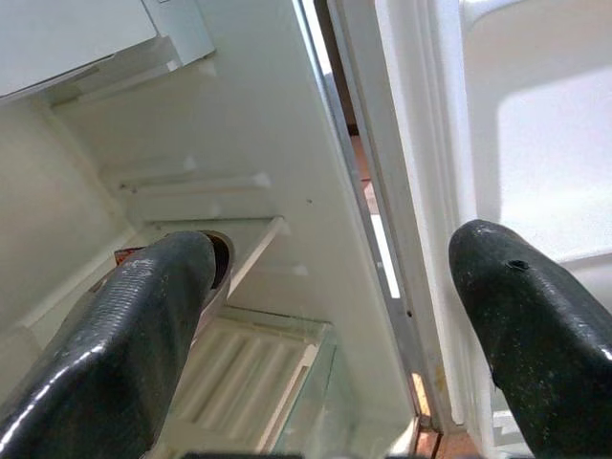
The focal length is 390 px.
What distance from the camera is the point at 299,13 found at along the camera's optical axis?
0.28 meters

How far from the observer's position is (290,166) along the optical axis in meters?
0.38

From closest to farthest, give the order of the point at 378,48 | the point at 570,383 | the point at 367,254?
the point at 570,383 → the point at 378,48 → the point at 367,254

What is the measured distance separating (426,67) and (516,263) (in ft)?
0.56

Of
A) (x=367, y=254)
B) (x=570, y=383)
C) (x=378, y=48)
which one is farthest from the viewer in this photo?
(x=367, y=254)

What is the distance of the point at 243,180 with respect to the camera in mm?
409

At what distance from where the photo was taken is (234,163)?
0.40 meters

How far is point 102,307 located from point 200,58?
1.010 feet

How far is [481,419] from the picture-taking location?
0.42m

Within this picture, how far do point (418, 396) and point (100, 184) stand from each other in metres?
0.52

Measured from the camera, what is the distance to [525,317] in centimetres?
7.0

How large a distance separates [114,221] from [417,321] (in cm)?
42.4

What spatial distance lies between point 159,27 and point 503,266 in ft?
1.04

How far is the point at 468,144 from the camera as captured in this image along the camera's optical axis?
0.754 feet

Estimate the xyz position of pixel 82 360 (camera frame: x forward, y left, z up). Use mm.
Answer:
(55, 32, -19)

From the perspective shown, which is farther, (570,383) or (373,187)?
(373,187)

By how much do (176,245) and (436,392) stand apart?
533mm

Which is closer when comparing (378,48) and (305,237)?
(378,48)

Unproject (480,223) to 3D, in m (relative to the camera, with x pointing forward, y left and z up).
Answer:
(0.101, -0.045, 0.002)

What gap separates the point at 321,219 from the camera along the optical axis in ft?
1.32

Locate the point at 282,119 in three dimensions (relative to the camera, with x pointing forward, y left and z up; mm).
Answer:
(342, 22, 98)

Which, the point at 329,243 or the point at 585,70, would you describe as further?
the point at 329,243

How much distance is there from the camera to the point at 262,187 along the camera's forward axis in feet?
1.33
